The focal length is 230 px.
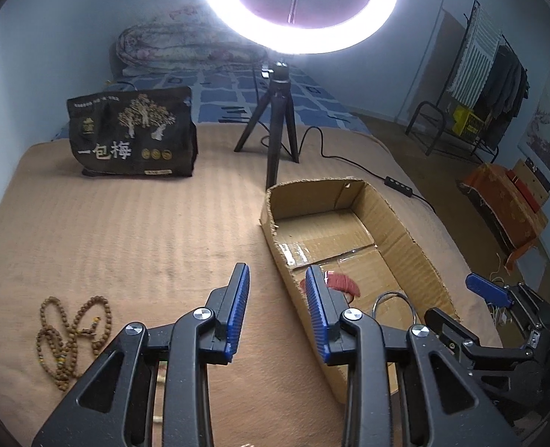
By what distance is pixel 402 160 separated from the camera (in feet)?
4.263

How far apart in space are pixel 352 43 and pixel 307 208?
247 millimetres

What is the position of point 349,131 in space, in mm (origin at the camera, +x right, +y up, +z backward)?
(210, 258, -586)

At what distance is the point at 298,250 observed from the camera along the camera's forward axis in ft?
0.940

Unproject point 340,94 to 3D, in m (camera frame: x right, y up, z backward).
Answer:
(0.521, 1.011, -1.550)

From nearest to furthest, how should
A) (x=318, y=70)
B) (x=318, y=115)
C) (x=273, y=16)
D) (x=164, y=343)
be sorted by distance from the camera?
(x=164, y=343)
(x=273, y=16)
(x=318, y=115)
(x=318, y=70)

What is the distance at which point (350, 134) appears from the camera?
572 millimetres

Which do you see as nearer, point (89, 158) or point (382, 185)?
point (89, 158)

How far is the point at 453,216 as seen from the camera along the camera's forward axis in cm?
102.0

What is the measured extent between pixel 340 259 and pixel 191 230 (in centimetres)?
19.9

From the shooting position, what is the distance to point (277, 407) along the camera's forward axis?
170 mm

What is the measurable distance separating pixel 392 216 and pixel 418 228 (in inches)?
5.39

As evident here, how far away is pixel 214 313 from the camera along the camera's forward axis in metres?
0.075

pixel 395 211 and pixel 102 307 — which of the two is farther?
pixel 395 211

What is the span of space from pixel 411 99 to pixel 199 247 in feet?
7.355

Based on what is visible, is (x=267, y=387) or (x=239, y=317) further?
(x=267, y=387)

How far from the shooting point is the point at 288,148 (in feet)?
1.512

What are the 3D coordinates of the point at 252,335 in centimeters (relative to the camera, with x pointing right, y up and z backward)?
(-2.3, -11.6, -21.7)

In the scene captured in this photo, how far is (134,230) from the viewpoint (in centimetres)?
26.6

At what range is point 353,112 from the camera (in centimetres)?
169.0

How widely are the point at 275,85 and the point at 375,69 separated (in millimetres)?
1691

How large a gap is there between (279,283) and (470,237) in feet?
4.193

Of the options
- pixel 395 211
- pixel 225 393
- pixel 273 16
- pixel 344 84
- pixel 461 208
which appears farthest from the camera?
pixel 344 84
